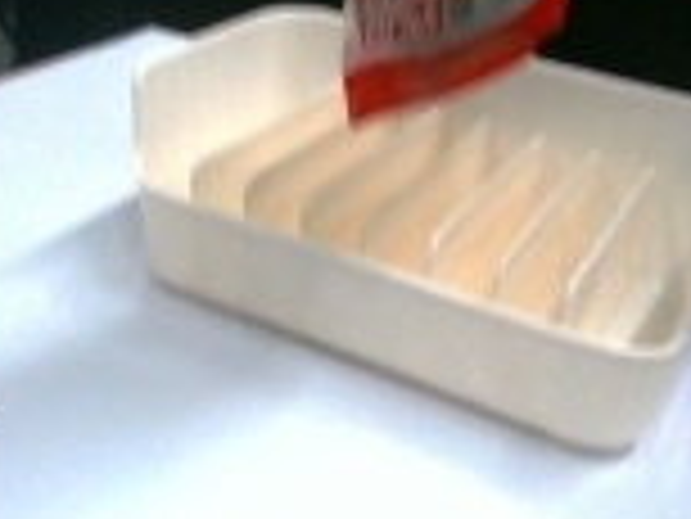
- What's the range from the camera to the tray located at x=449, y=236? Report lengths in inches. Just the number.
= 14.0
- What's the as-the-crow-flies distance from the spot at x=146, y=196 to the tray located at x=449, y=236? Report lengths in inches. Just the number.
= 4.8
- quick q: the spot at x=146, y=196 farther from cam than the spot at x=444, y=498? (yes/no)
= Yes.
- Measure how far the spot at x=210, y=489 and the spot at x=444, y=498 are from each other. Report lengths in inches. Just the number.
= 3.0
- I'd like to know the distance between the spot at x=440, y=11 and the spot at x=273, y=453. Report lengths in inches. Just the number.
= 6.2
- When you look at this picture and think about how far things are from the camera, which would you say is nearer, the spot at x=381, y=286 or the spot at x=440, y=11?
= spot at x=440, y=11
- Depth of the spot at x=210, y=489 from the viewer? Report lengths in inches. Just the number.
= 12.5
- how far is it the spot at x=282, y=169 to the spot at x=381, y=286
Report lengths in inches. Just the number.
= 2.7
